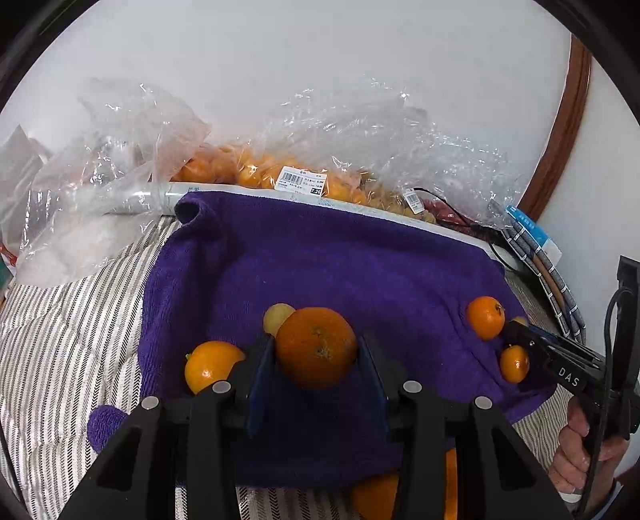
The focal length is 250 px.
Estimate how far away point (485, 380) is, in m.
0.164
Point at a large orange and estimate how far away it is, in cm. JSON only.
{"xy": [316, 347], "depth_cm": 10.4}
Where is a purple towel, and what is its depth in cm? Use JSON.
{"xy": [320, 260], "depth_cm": 21.9}
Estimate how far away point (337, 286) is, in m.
0.202
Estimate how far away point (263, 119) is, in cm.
29.3
